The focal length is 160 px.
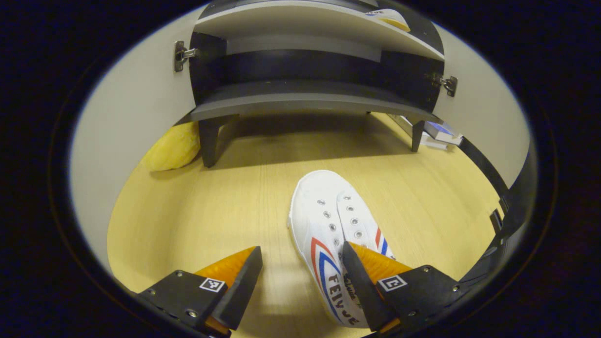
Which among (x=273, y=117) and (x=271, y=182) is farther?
(x=273, y=117)

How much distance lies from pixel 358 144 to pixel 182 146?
245 millimetres

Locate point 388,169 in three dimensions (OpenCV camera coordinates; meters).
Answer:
(0.116, 0.000, 0.182)

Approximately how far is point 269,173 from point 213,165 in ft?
0.260

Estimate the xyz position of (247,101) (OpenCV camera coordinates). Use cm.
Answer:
(-4.8, -7.0, 12.6)

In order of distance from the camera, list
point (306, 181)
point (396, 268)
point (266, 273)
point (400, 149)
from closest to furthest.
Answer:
1. point (396, 268)
2. point (266, 273)
3. point (306, 181)
4. point (400, 149)

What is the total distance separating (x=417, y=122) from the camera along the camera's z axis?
0.599 feet

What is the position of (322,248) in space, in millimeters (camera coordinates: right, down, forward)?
(16, 67, 101)

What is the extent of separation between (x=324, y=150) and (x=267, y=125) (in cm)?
11.6

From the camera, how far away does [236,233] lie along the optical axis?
0.389 ft

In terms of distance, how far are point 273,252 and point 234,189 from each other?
8.5 centimetres

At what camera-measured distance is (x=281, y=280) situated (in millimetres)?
92

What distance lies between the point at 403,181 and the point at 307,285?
0.170 meters

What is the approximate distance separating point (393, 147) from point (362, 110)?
0.128 metres

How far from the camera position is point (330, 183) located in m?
0.146

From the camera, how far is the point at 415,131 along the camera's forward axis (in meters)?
0.198

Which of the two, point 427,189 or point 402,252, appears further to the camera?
point 427,189

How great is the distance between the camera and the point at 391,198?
147mm

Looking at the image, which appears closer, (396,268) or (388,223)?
(396,268)

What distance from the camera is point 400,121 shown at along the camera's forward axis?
11.66 inches

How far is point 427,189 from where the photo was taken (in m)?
0.155

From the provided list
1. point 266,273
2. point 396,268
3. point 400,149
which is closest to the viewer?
point 396,268

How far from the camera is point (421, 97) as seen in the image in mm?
174
